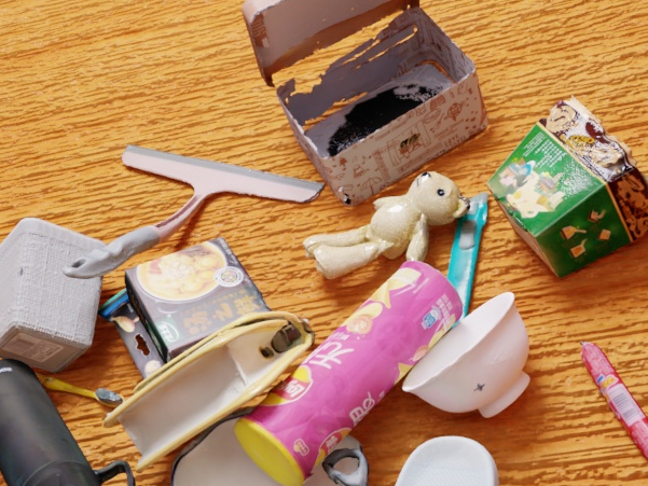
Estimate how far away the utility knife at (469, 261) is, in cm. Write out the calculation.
Edges: (486, 192), (462, 314)
Real size across the view ≈ 11.3 cm
Size in pixels = √((486 − 462)² + (314 − 192)²) = 124 px
Focal length ≈ 990 px
Depth = focal length × real size / size in pixels = 990 × 11.3 / 124 = 90.2 cm
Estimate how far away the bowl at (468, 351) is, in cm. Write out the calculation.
Edges: (514, 295), (415, 395)
Real size across the view ≈ 11.5 cm
Size in pixels = √((514 − 415)² + (395 − 295)²) = 141 px
Depth = focal length × real size / size in pixels = 990 × 11.5 / 141 = 80.7 cm
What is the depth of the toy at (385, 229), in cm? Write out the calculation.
Edges: (321, 273), (462, 194)
Real size across the view ≈ 14.9 cm
Size in pixels = √((462 − 321)² + (273 − 194)²) = 162 px
Depth = focal length × real size / size in pixels = 990 × 14.9 / 162 = 91.1 cm
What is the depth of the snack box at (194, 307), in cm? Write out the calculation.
Edges: (100, 314), (230, 248)
Real size across the view ≈ 13.6 cm
Size in pixels = √((230 − 100)² + (314 − 248)²) = 146 px
Depth = focal length × real size / size in pixels = 990 × 13.6 / 146 = 92.2 cm
